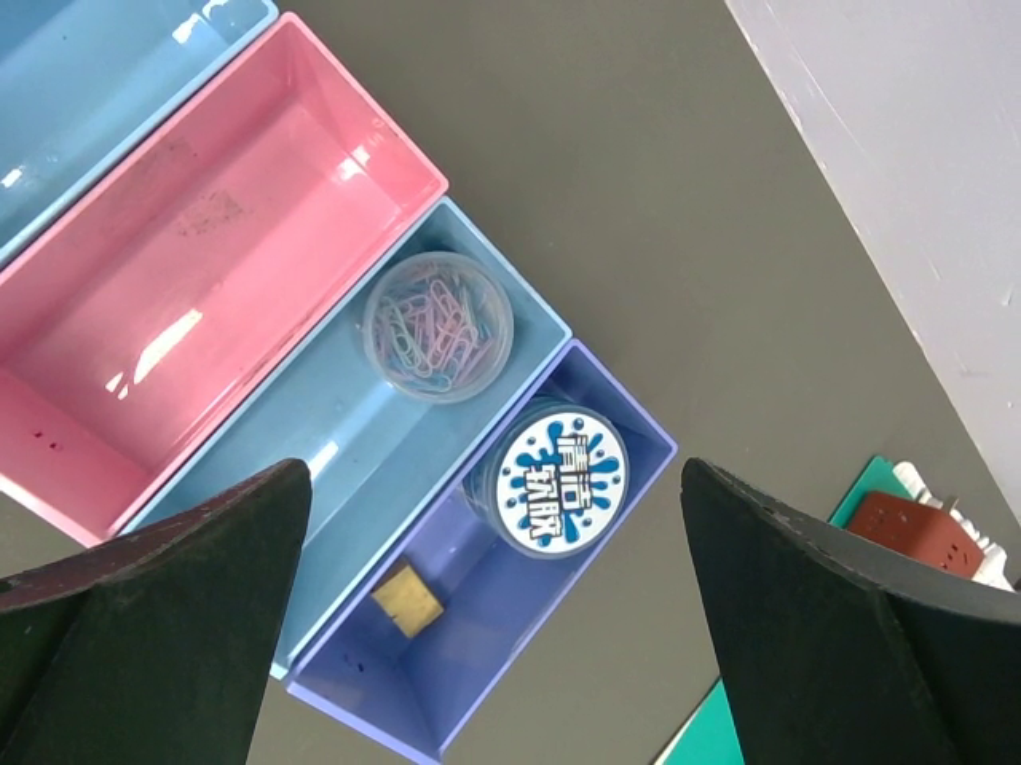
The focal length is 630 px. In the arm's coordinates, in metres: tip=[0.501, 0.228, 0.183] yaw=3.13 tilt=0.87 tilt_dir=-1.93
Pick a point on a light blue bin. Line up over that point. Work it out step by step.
Light blue bin: pixel (93, 70)
Going straight down, the gripper lands at: (371, 406)
Gap right in the picture ≈ -0.107 m
Gap up in the picture ≈ 0.133 m
Picture right, in the arm's axes = (cos(yaw), sin(yaw)) = (cos(3.13), sin(3.13)) = (-1.000, 0.012)
Picture up, in the arm's axes = (-sin(yaw), cos(yaw)) = (-0.012, -1.000)
Move = gap right × picture right + gap up × picture up = -0.107 × (-1.000, 0.012) + 0.133 × (-0.012, -1.000) = (0.105, -0.134) m
Target = tip + move = (0.501, 0.228) + (0.105, -0.134) = (0.606, 0.094) m
Length of the move = √(0.105² + (-0.134)²) = 0.170 m
Already lined up (within 0.02 m)? 0.170 ≥ 0.02, so no
